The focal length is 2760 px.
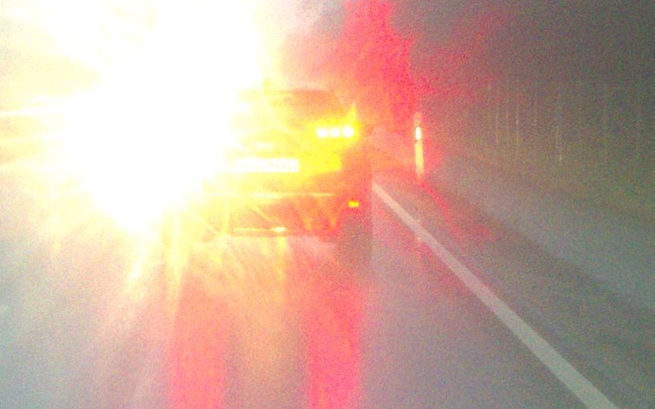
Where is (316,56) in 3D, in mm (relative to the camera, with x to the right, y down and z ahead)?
(-87, -1157, 21789)

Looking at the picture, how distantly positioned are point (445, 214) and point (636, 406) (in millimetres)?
8913

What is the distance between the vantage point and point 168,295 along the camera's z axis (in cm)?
2187

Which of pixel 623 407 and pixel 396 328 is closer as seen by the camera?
pixel 623 407

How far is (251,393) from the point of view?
21.8 m

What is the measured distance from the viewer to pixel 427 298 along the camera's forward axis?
21793mm

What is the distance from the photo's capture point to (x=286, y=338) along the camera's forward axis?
21762 millimetres

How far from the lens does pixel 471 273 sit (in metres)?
21.9

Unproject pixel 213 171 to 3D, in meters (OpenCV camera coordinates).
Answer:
(-0.90, -0.26, 21.78)

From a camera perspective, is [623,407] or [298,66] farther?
[298,66]

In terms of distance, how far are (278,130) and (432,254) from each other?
5.15 feet

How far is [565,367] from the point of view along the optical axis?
15280mm

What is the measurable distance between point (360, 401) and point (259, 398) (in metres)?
0.80

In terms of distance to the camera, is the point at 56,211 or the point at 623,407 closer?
the point at 623,407

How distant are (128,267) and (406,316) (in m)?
2.21

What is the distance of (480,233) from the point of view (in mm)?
21839

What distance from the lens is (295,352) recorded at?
2185cm

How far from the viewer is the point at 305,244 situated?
2203 centimetres

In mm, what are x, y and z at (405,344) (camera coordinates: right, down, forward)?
(612, 1088, 21793)

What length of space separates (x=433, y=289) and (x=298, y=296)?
107 centimetres

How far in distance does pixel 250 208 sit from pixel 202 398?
151cm
